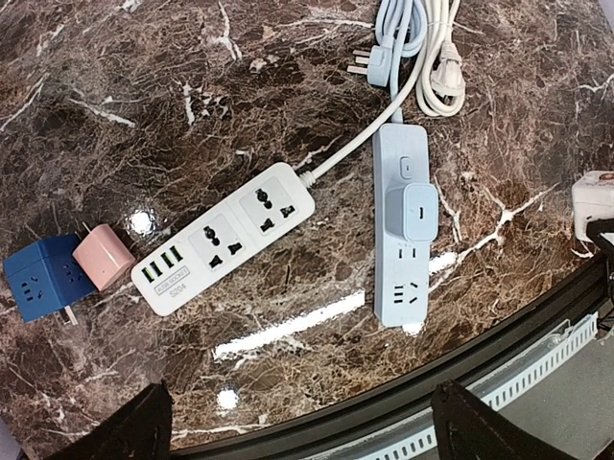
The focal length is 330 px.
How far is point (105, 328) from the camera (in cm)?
27.4
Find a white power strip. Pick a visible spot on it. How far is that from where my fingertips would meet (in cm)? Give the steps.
Where the fingertips would meet: pixel (306, 405), depth ≈ 9.2 cm
White power strip: pixel (263, 210), depth ≈ 24.9 cm
Forward = object depth − fingertip depth = 24.9 − 9.2 = 15.7 cm
Right of the fingertips ≈ -2.9 cm
Down from the fingertips ≈ -7.0 cm
Distance = √(forward² + right² + down²) = √(15.7² + (-2.9)² + (-7.0)²) = 17.4 cm
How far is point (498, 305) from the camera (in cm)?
30.9
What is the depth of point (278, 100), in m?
0.27
